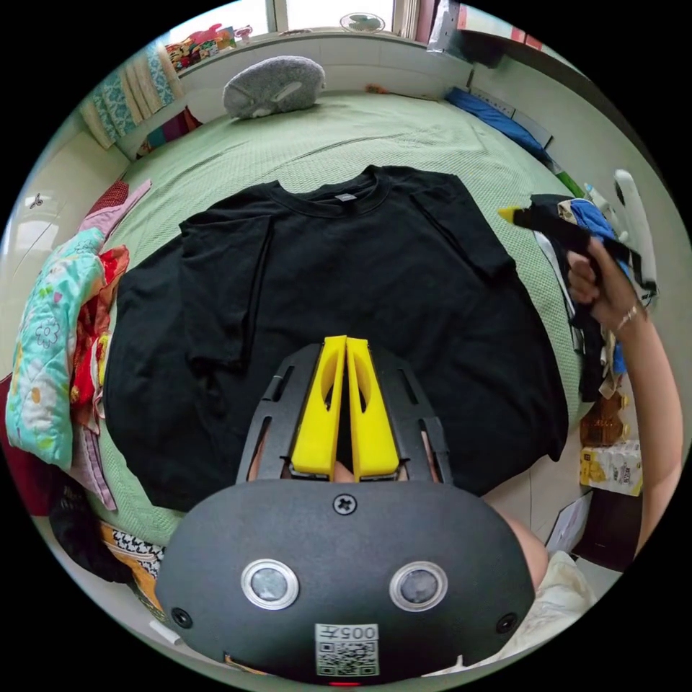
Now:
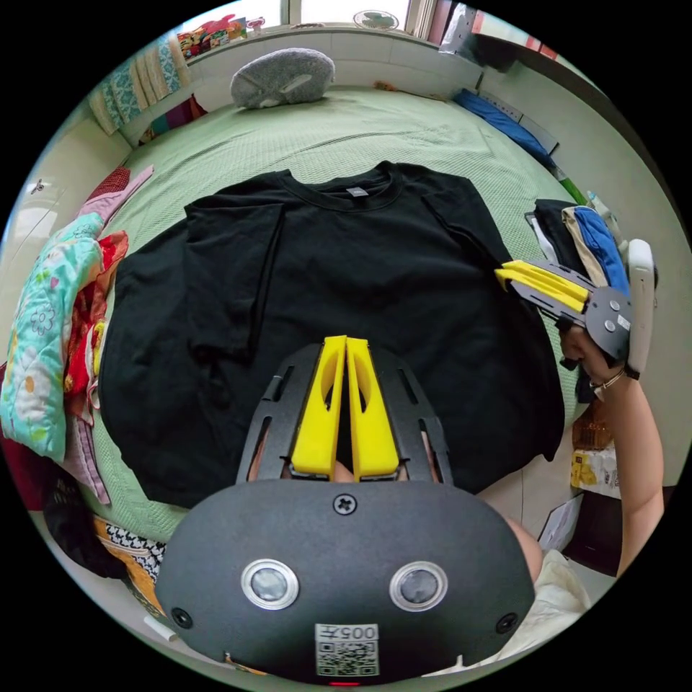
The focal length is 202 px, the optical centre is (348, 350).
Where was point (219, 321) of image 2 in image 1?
[213, 333]
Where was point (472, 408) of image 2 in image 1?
[470, 411]
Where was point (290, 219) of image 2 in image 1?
[279, 230]
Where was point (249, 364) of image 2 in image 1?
[242, 375]
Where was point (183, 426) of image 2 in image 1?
[184, 435]
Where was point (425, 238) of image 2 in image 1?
[416, 239]
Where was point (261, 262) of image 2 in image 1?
[251, 274]
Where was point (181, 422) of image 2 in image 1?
[181, 432]
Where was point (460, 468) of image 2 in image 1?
[460, 472]
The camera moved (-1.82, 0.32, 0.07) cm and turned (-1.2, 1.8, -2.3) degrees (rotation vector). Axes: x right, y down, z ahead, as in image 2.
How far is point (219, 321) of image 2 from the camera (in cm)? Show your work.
Same point in image 1: (213, 333)
Lens distortion: too large to triangulate
Depth ≈ 20.7 cm
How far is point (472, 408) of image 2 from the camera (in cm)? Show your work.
Same point in image 1: (470, 411)
Lens distortion: too large to triangulate
Depth ≈ 24.3 cm
